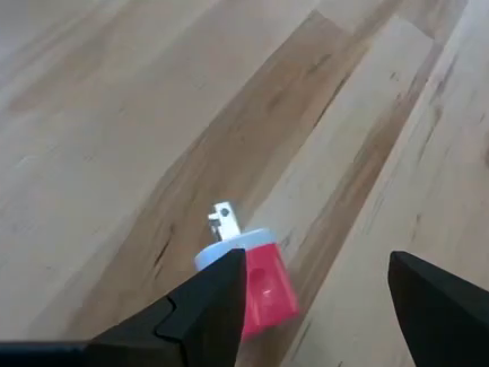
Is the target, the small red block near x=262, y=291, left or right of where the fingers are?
left

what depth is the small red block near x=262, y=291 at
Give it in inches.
5 inches

